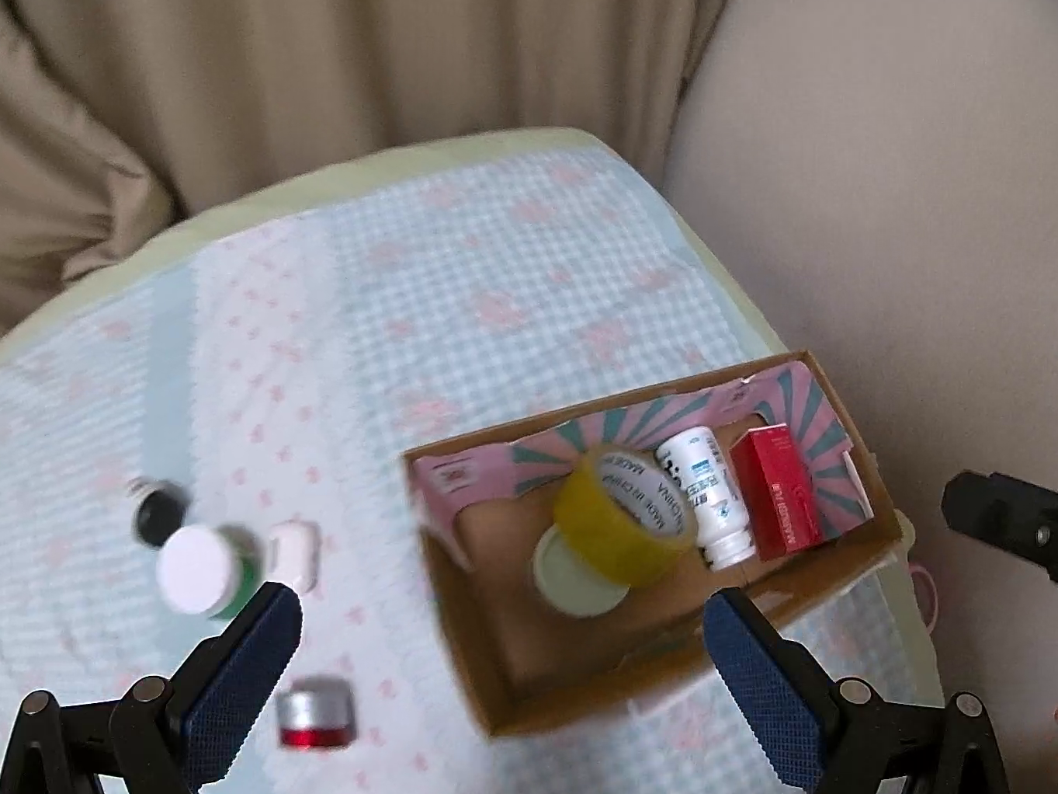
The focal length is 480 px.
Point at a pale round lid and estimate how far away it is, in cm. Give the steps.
Pixel: (573, 580)
Edge pixels: (534, 550), (607, 612)
Span in pixels = √((607 - 534)² + (612 - 550)²) = 96 px
Real span ≈ 6.2 cm
Depth = focal length × real span / span in pixels = 480 × 6.2 / 96 = 31.0 cm
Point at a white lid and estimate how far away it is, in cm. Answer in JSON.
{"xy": [196, 569], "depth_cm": 28.9}
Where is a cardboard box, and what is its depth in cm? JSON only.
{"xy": [471, 661], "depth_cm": 23.4}
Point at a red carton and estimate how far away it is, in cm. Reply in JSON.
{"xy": [778, 493], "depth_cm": 31.8}
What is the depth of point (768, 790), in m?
0.246
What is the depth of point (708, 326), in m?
0.418
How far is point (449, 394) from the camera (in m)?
0.393
